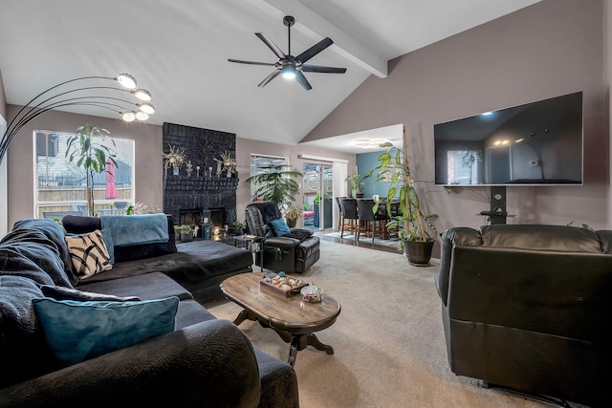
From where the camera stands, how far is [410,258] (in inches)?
171

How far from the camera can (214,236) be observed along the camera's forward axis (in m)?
5.21

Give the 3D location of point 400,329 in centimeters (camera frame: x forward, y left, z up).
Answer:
(238, -80, -106)

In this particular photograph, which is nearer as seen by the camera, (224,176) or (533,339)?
(533,339)

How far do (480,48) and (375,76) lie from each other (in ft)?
5.78

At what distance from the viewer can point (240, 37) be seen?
374 centimetres

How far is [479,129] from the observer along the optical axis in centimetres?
372

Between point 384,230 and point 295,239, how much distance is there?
317 centimetres

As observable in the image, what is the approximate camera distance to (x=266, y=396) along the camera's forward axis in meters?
1.07

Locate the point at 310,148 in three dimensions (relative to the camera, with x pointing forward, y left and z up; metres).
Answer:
(7.41, -0.11, 1.46)

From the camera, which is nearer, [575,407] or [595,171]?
[575,407]

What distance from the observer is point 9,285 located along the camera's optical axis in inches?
40.3

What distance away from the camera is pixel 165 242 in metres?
3.11

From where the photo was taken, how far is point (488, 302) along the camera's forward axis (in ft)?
4.86

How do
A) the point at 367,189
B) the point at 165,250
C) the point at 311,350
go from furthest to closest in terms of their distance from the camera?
the point at 367,189 > the point at 165,250 > the point at 311,350

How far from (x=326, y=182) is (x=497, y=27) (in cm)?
511

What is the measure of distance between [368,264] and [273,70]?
3.46 meters

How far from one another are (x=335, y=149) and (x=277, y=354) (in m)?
6.50

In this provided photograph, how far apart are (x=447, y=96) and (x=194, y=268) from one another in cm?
432

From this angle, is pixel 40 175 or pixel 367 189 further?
pixel 367 189

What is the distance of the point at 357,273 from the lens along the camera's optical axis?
3.92 m

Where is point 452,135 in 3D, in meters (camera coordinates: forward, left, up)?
(4.00, -2.09, 0.98)

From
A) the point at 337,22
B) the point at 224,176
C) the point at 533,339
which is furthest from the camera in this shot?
the point at 224,176
